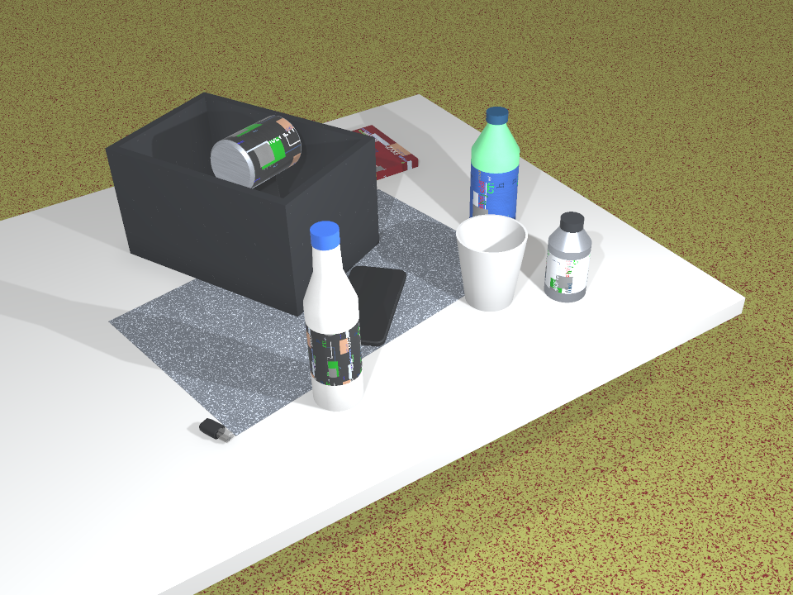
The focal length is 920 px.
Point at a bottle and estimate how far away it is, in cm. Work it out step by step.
Position in the image: (567, 259)
Edge pixels: (563, 302), (572, 211)
Span in pixels = sqrt((572 - 563)^2 + (302 - 211)^2) = 91 px
Real span: about 12.2 cm
Distance = focal length * real span / span in pixels = 920 * 12.2 / 91 = 123.3 cm
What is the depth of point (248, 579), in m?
1.709
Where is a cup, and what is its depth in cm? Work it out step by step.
Position in the image: (488, 268)
Edge pixels: (491, 214), (491, 311)
Span in pixels = 311 - 214 = 97 px
Real span: about 12.7 cm
Distance = focal length * real span / span in pixels = 920 * 12.7 / 97 = 120.5 cm
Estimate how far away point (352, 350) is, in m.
1.020
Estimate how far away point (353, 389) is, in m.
1.053
